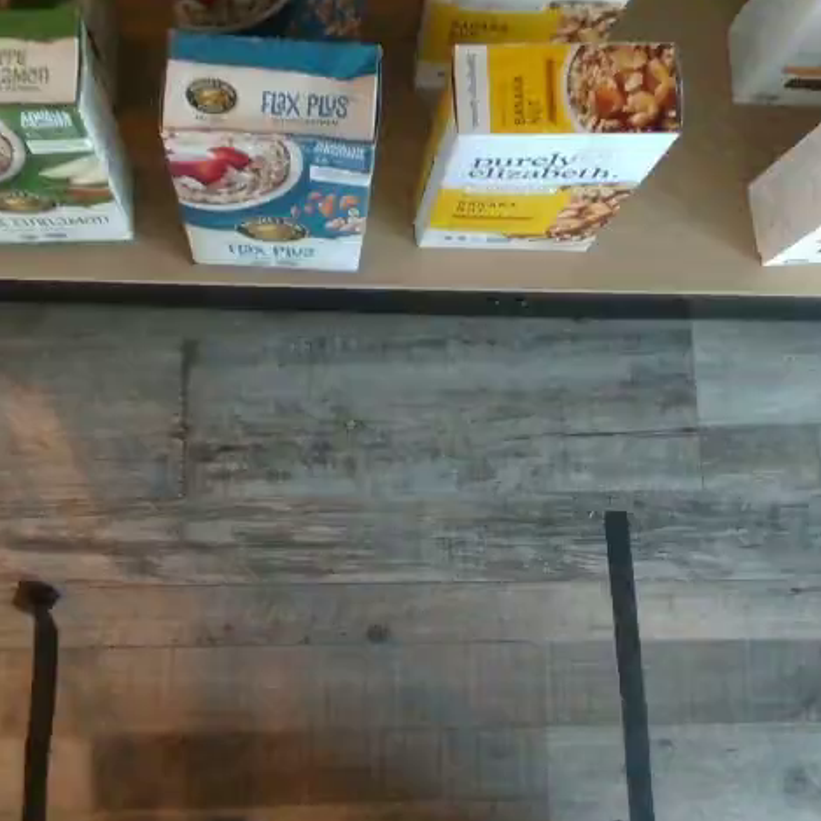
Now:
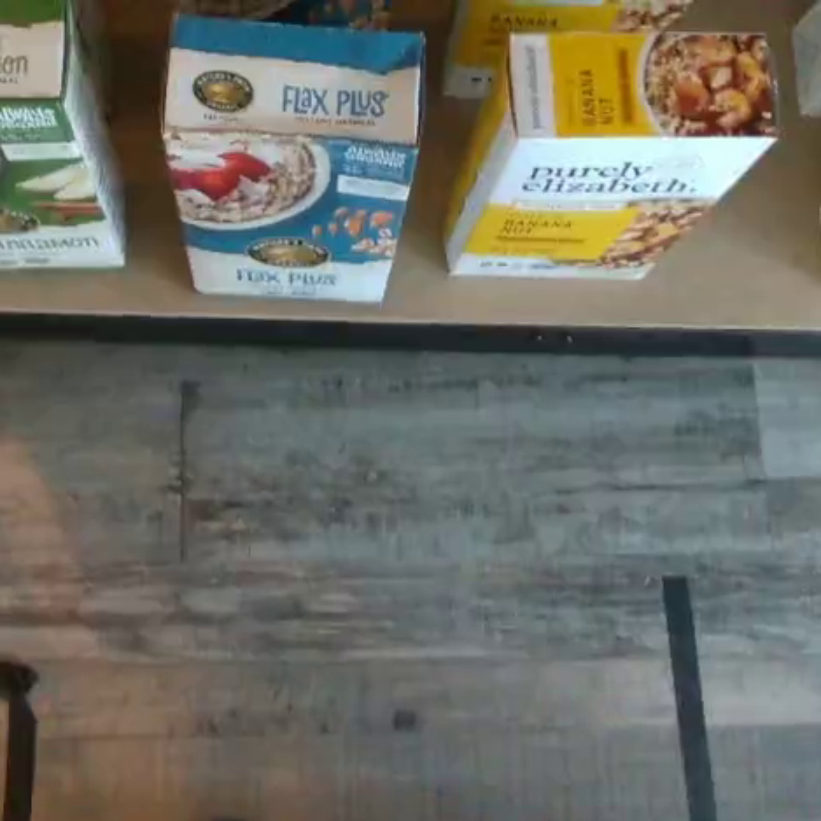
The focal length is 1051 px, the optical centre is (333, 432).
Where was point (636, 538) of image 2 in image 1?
[582, 478]
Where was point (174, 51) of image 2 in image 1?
[170, 62]
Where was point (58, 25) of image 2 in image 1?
[73, 41]
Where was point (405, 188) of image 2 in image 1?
[367, 176]
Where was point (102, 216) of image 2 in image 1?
[111, 197]
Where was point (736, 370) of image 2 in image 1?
[674, 330]
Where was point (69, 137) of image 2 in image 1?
[82, 134]
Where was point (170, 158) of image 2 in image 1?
[168, 152]
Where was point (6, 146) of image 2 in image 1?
[30, 142]
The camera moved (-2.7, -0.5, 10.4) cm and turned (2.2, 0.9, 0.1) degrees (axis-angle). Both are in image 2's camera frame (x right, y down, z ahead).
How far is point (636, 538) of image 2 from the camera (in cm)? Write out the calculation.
In image 1: (582, 478)
Lens distortion: small
Corrected for the turn = (582, 478) rotated by (-2.2, -0.9, -0.1) degrees = (565, 518)
Parallax in x = 565 − 636 = -71 px
Pixels from centre = 565 − 333 = 232 px
Depth = (focal length × move right − pixels from centre × move ahead) ÷ parallax = (1051 × (-2.7) − 232 × 10.4) ÷ (-71) = (-2837.7 − 2412.8) ÷ (-71) = -5250.5 ÷ (-71) = 74.0 cm
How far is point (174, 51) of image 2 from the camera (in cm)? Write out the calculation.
In image 1: (170, 62)
Lens distortion: small
Corrected for the turn = (170, 62) rotated by (-2.2, -0.9, -0.1) degrees = (155, 106)
Parallax in y = 106 − 51 = 55 px
Pixels from centre = 106 − 432 = -326 px
Depth = (focal length × move down − pixels from centre × move ahead) ÷ parallax = (1051 × (-0.5) − (-326) × 10.4) ÷ 55 = (-525.5 − (-3390.4)) ÷ 55 = 2864.9 ÷ 55 = 52.1 cm
